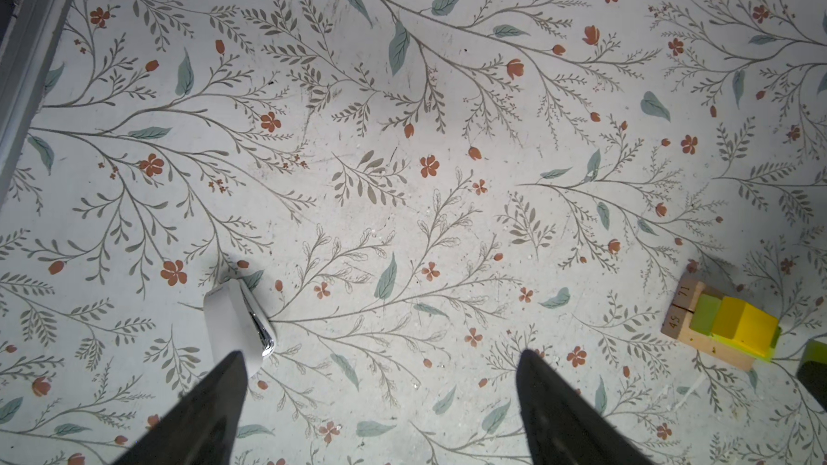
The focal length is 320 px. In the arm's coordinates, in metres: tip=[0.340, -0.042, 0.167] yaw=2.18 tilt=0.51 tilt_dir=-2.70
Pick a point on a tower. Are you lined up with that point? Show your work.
Tower: at (726, 325)
Spot straight below the gripper: (358, 267)
Offset right in the picture ≈ 0.279 m
Offset up in the picture ≈ -0.039 m
Picture right, in the arm's axes = (cos(yaw), sin(yaw)) = (cos(2.18), sin(2.18)) = (-0.572, 0.820)
Picture up, in the arm's axes = (-sin(yaw), cos(yaw)) = (-0.820, -0.572)
Move = offset right × picture right + offset up × picture up = 0.279 × (-0.572, 0.820) + (-0.039) × (-0.820, -0.572) = (-0.128, 0.251) m
Target = tip + move = (0.340, -0.042) + (-0.128, 0.251) = (0.212, 0.209) m
Length of the move = √((-0.128)² + 0.251²) = 0.282 m
Lined up (within 0.02 m)? 0.282 ≥ 0.02, so no
